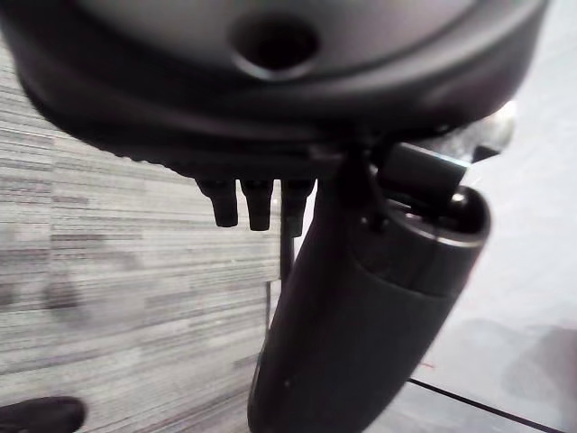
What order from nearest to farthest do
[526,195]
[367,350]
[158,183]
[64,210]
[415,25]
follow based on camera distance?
[415,25] < [367,350] < [526,195] < [64,210] < [158,183]

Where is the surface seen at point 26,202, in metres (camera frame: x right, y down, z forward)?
(-0.521, -0.049, 0.525)

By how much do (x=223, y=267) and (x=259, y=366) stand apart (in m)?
0.76

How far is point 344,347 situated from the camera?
0.210ft

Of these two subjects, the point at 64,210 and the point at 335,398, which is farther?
the point at 64,210

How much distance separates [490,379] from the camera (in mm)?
518

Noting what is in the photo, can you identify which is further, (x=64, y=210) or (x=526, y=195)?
(x=64, y=210)

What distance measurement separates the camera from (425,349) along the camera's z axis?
0.209 ft

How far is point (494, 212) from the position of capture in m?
0.52

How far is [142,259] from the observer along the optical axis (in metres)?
0.67

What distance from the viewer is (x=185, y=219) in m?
0.74

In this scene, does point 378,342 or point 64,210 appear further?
point 64,210

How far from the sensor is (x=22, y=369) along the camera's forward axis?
519mm

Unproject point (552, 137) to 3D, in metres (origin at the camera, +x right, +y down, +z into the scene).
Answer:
(0.450, -0.155, 0.459)

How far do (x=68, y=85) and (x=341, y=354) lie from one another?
78 mm

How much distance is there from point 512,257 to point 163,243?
2.524ft

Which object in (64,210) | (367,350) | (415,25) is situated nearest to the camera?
(415,25)

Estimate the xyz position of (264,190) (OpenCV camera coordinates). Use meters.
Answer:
(-0.014, -0.020, 0.147)

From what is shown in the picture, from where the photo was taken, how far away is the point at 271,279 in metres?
0.97

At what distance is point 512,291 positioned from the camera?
1.636 ft

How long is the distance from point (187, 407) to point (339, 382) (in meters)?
0.88

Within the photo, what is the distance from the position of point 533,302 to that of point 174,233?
78.9 cm

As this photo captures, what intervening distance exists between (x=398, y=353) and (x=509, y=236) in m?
0.58
